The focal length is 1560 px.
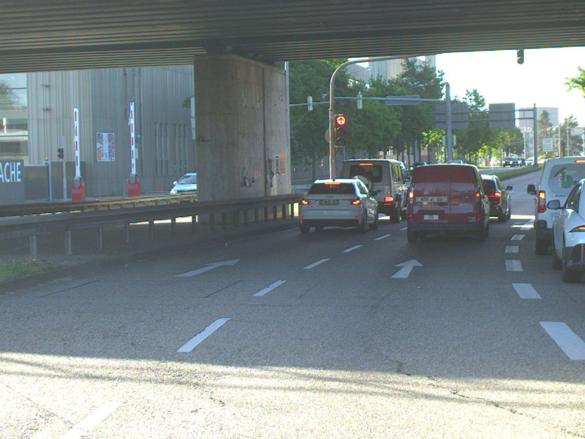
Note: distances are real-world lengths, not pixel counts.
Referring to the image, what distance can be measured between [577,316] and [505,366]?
417 cm

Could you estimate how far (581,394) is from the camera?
10.3m

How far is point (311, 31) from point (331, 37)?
1775mm

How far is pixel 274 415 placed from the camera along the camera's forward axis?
9.27 metres

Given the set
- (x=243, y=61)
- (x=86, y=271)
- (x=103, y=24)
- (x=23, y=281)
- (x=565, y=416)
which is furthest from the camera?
(x=243, y=61)

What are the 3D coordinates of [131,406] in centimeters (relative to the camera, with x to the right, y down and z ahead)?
(-99, 114, 951)

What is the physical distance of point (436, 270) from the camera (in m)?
22.3

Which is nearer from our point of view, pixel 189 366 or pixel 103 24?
pixel 189 366

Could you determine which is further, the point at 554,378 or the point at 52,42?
the point at 52,42

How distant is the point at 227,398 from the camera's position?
997 cm

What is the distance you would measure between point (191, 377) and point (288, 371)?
83cm

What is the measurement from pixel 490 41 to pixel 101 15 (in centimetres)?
1584

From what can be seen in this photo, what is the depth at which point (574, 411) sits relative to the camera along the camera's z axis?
962 centimetres

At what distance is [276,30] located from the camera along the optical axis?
4347 centimetres

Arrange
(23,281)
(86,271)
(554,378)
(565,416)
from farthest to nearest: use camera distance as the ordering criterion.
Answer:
(86,271) > (23,281) > (554,378) > (565,416)

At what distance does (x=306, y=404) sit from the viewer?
9689mm

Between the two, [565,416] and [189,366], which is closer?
[565,416]

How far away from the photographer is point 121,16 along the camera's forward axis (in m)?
36.4

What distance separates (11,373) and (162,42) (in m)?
34.7

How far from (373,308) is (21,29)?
25650 millimetres

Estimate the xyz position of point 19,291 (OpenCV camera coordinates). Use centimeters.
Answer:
(-326, 86, 1857)

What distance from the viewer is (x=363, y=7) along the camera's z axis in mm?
35978

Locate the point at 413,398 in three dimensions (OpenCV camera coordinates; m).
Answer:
(0.78, 1.14, 10.06)
